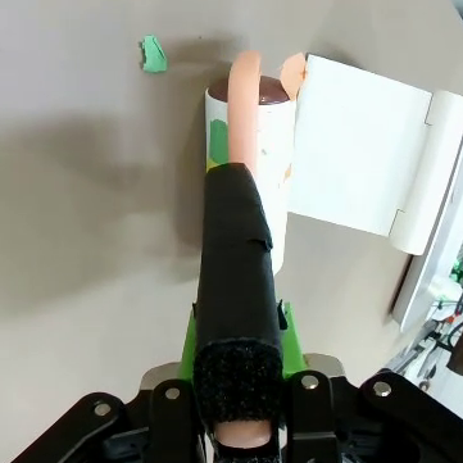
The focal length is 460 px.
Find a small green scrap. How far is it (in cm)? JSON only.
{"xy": [153, 54], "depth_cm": 19.2}
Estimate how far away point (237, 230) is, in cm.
14.9
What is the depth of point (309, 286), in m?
0.403
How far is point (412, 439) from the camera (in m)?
0.086
